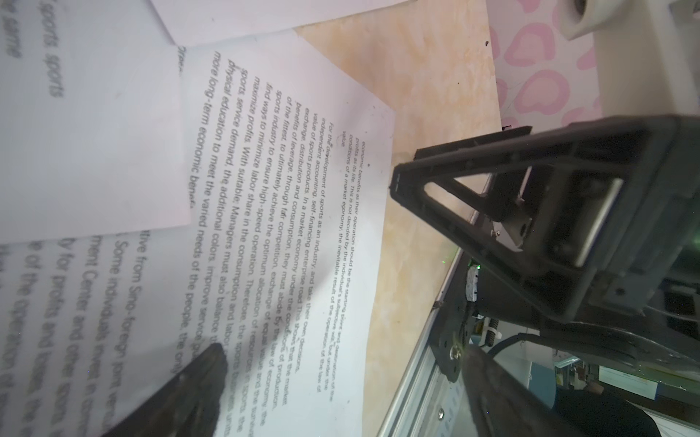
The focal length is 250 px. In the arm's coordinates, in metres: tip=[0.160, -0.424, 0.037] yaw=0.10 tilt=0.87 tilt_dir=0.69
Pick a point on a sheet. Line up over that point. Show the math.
Sheet: at (259, 279)
Spot straight below the gripper: (287, 328)
Offset right in the image ≈ -0.015 m
Offset up in the image ≈ 0.026 m
Image right, in the arm's axes = (cos(yaw), sin(yaw)) = (cos(0.10), sin(0.10)) = (0.995, 0.100)
Image up, in the arm's axes = (-sin(yaw), cos(yaw)) = (-0.100, 0.995)
Move = offset right * image right + offset up * image up = -0.015 * (0.995, 0.100) + 0.026 * (-0.100, 0.995) = (-0.018, 0.024) m
Target = tip + move = (0.160, -0.424) + (-0.018, 0.024) = (0.142, -0.400) m
Length of the move = sqrt((-0.018)^2 + 0.024^2) = 0.030 m
Lined up already (within 0.02 m)? 0.030 >= 0.02, so no
